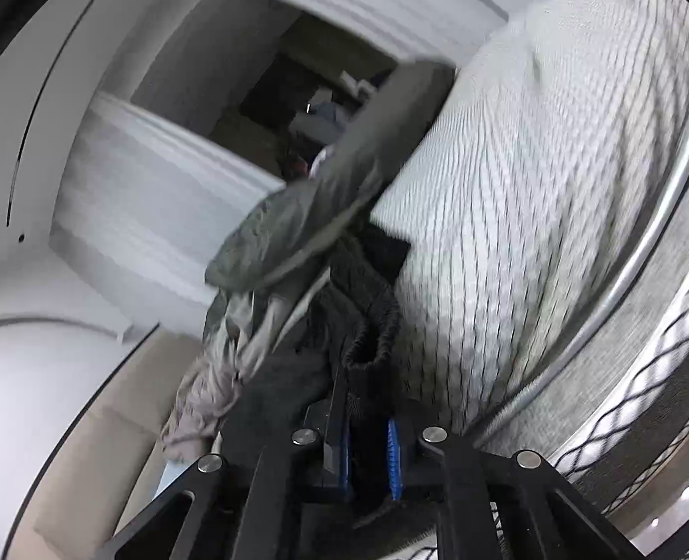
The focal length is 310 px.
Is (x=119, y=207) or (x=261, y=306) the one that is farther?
(x=119, y=207)

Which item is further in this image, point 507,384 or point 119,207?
point 119,207

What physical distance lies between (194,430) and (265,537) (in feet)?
4.104

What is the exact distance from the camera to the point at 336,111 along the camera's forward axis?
3.233 meters

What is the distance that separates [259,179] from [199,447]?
4.988 ft

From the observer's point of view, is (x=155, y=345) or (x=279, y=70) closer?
(x=155, y=345)

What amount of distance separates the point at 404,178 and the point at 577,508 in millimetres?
540

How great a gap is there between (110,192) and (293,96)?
2579 mm

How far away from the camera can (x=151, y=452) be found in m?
1.160

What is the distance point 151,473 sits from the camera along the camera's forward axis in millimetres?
1038

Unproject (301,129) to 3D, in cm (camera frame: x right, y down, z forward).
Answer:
(-51.9, -177.1, 326.6)

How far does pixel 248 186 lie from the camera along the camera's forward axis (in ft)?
5.813

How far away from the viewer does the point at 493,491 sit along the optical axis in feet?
0.189

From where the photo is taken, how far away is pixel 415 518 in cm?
13.2

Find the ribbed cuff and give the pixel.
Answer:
(371, 352)

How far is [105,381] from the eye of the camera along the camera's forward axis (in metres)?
1.350

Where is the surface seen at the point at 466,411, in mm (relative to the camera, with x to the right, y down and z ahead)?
(59, 64, 131)

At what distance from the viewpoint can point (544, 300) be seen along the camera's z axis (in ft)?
0.370
